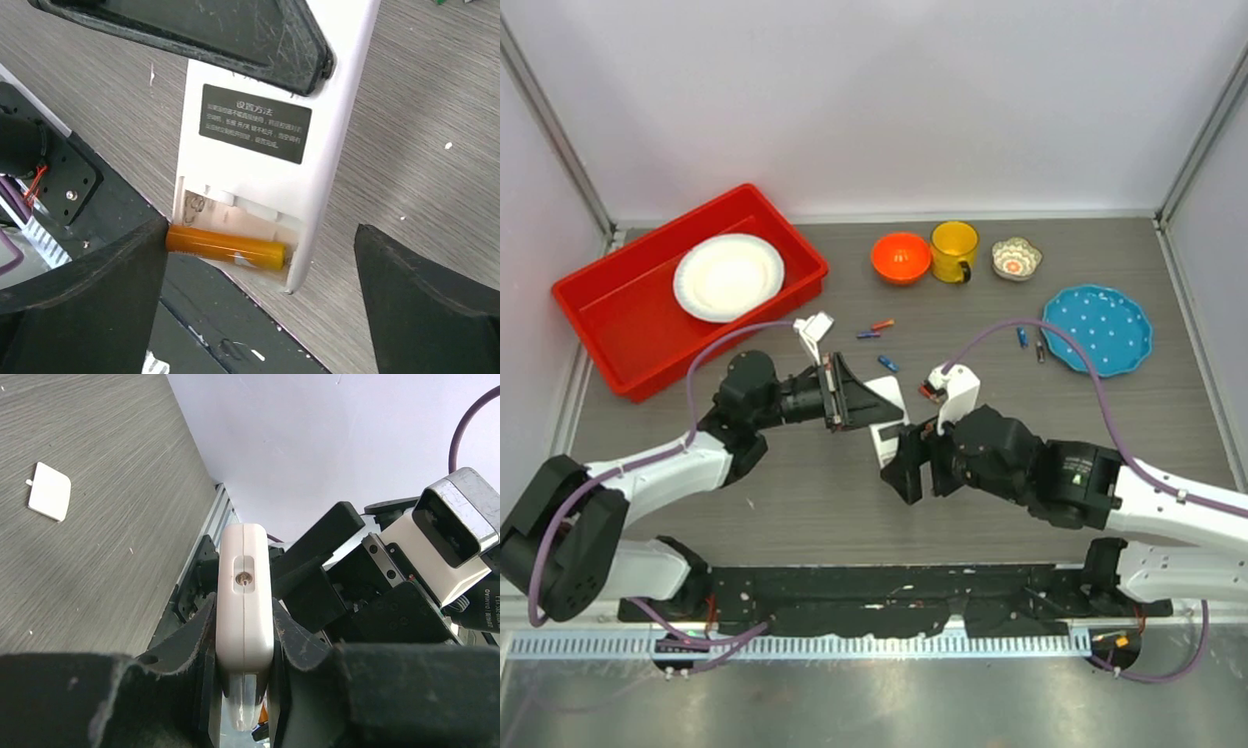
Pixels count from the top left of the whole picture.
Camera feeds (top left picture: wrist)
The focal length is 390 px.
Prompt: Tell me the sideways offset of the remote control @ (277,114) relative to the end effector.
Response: 0.2 inches right.

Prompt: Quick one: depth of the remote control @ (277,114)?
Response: 4.5 inches.

